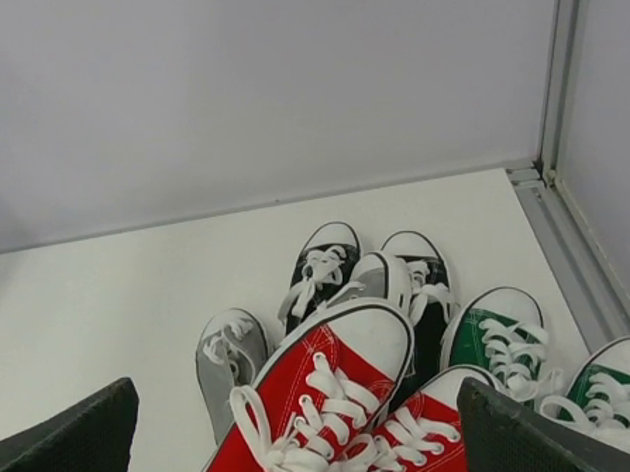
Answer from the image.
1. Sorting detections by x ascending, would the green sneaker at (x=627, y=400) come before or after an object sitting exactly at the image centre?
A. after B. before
A
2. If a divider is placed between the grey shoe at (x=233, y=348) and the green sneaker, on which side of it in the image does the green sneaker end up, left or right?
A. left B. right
B
